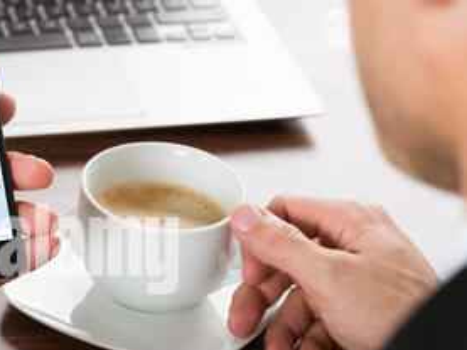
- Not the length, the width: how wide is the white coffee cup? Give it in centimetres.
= 9.3
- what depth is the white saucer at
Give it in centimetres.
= 80.7
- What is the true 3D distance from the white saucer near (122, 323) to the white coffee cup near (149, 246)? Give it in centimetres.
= 6.0
